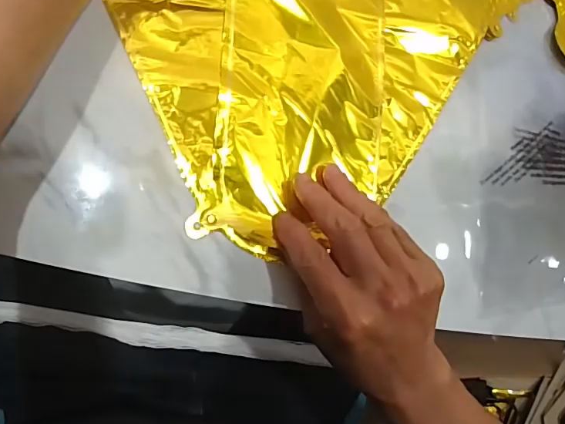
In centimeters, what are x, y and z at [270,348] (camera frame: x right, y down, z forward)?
(-0.8, 14.7, 50.2)

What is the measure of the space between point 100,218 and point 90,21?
0.140 meters

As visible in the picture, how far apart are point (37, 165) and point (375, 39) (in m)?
0.265

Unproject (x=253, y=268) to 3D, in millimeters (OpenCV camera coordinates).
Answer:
(-19, 38, 320)

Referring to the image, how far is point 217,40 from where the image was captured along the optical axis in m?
0.317

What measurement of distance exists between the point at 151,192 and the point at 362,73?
17.7 cm

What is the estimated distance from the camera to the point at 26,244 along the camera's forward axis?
280mm

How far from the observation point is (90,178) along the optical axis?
0.292 meters

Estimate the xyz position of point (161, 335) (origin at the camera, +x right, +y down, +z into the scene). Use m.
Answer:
(-0.122, 0.131, 0.475)

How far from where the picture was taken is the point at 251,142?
0.320 meters

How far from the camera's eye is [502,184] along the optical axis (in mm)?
375

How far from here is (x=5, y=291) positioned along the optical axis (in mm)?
445

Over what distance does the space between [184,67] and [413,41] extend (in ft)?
0.602

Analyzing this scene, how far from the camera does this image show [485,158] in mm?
370

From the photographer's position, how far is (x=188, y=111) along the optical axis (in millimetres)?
308

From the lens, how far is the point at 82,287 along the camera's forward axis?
544 mm
